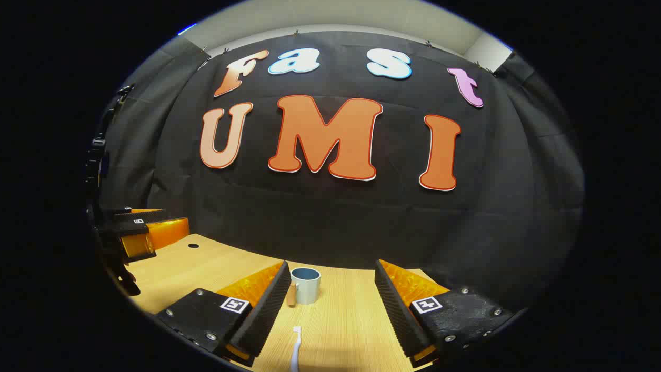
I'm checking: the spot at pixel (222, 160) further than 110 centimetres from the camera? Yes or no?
no
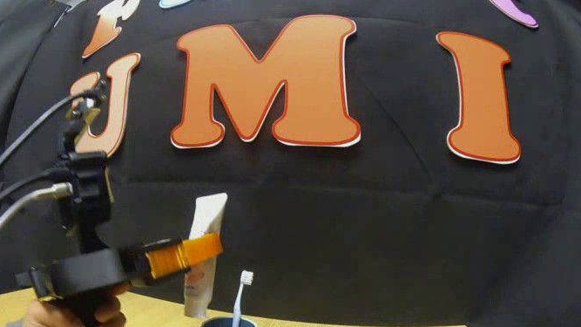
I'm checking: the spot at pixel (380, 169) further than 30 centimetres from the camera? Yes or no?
yes
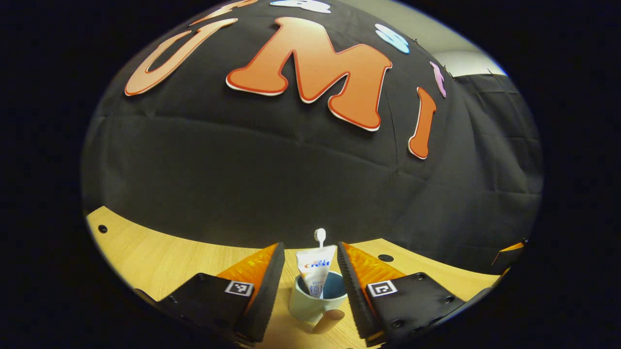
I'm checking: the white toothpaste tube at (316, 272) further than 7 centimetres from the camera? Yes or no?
yes
